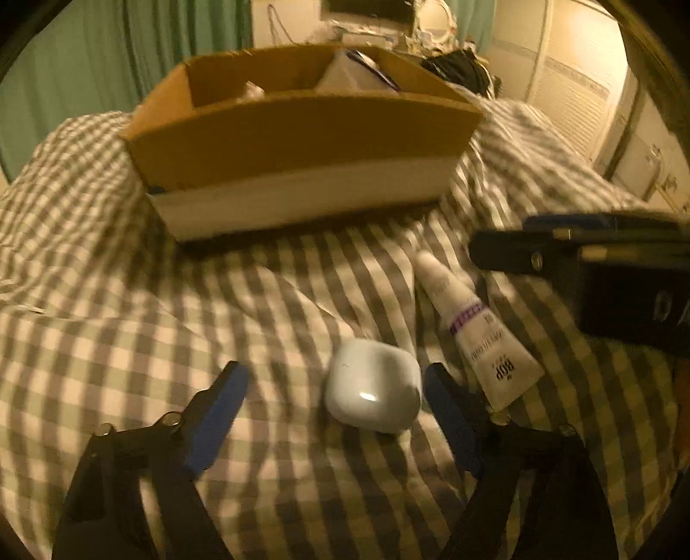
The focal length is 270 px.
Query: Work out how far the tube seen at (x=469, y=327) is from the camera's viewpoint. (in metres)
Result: approx. 0.136 m
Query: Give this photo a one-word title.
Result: Bedspread
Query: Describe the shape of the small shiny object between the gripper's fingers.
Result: It is a squarish shape with well-rounded corners.
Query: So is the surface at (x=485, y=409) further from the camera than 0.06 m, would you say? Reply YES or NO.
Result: YES
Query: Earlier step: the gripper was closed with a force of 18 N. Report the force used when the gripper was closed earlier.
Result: 18 N
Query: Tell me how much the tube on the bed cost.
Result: Can't tell from the photo.
